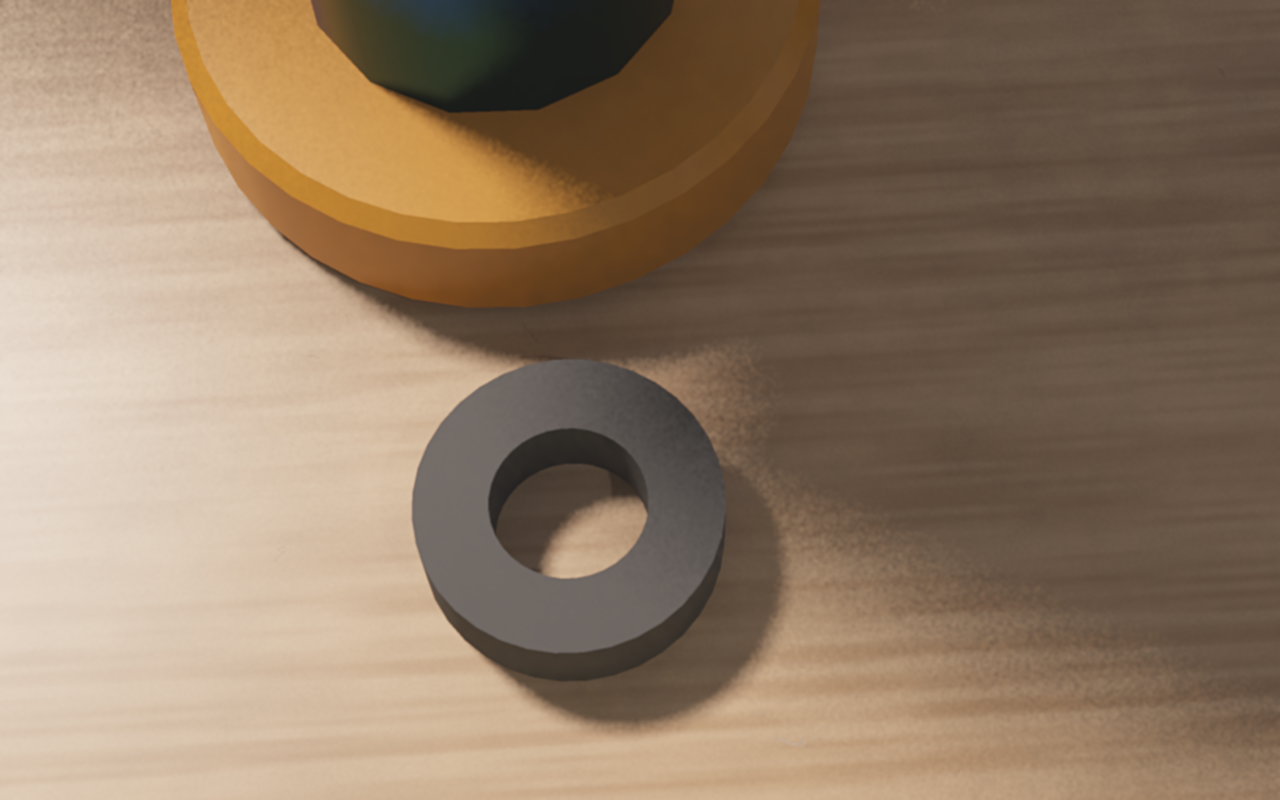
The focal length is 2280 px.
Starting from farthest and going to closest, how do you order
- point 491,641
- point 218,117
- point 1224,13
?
point 1224,13
point 218,117
point 491,641

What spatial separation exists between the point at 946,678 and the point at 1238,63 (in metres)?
0.161

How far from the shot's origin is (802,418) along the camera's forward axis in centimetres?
48.0

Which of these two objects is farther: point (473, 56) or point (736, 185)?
point (736, 185)

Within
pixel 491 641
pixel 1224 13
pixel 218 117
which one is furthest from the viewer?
pixel 1224 13

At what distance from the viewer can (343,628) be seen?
0.463 metres

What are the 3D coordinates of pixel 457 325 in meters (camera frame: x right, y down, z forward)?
(-0.039, -0.016, 0.491)

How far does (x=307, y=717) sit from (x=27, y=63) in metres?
0.171

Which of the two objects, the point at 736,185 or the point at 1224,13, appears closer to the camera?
the point at 736,185

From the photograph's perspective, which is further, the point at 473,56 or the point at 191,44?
the point at 191,44

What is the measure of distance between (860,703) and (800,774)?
1.9cm

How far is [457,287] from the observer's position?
1.573 feet

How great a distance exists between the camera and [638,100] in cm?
47.2

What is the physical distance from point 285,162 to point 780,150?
0.108 m

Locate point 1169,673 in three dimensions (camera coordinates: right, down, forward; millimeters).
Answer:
(106, 55, 456)

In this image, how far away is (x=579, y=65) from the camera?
0.464 metres

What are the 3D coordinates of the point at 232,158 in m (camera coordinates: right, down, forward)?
(-0.087, -0.051, 0.484)

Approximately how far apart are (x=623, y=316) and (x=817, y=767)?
107mm

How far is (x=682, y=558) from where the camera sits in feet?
1.469

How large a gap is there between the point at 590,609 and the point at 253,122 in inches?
4.88

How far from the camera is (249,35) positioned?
480mm

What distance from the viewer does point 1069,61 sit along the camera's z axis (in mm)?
514

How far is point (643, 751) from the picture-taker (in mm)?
452
